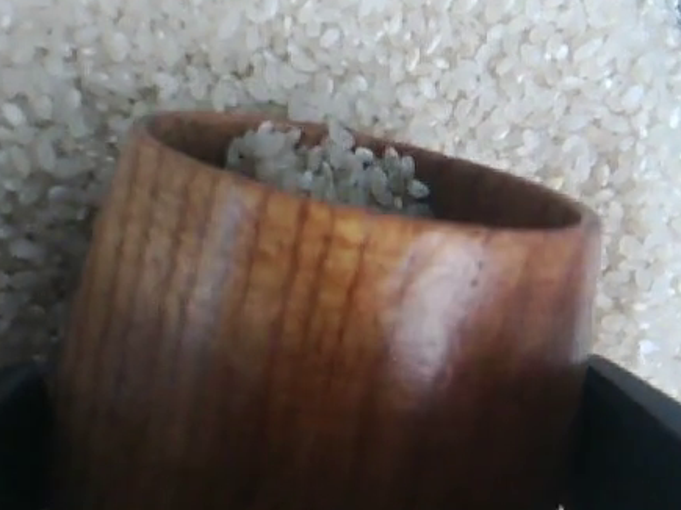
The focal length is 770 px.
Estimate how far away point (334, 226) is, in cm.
7.8
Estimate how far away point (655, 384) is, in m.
0.161
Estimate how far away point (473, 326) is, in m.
0.082
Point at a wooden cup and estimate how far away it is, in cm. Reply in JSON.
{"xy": [315, 398], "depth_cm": 7.9}
